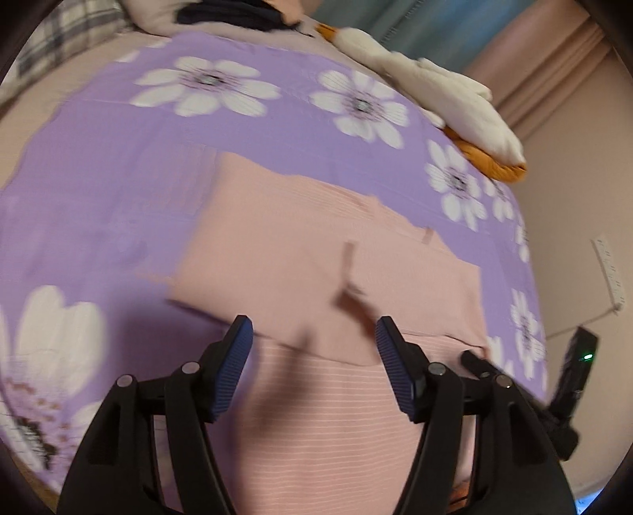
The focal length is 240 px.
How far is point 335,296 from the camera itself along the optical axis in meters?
0.215

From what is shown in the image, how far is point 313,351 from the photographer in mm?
181

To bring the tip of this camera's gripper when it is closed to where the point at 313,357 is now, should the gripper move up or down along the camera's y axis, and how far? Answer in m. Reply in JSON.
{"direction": "down", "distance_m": 0.043}

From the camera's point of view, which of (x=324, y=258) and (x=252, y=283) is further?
(x=324, y=258)

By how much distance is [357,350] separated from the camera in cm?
20.0

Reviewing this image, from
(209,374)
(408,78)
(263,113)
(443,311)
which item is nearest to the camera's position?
(209,374)

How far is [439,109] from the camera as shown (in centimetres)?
55.3

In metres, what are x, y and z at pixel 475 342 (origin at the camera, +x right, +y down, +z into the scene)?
(0.233, 0.123, 0.286)

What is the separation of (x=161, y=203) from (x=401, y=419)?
0.296 meters

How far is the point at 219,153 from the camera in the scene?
234mm

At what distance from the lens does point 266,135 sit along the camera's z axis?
0.288 meters

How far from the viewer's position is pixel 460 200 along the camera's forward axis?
0.485 meters

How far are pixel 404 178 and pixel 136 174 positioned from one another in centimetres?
41.6

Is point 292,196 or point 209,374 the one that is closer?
point 209,374

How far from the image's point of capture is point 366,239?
27.3 cm

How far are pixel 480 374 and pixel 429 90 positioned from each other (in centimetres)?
71.7

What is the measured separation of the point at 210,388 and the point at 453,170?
643 mm

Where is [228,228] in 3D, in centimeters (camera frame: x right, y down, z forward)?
(-7.4, -2.5, 19.4)

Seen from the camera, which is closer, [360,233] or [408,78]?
[360,233]

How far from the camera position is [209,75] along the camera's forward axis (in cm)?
30.0

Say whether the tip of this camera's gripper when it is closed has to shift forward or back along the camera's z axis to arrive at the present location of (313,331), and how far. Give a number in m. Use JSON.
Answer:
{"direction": "forward", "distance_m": 0.059}

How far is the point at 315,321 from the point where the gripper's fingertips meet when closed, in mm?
66

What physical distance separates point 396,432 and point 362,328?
11.0 centimetres

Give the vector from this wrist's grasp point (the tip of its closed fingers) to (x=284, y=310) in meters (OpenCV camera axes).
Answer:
(-0.025, 0.006, 0.055)

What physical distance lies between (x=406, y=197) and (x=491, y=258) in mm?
288

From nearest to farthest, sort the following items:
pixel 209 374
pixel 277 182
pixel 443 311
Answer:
1. pixel 209 374
2. pixel 277 182
3. pixel 443 311

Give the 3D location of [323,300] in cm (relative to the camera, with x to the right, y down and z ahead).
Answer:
(0.6, 3.6, 20.7)
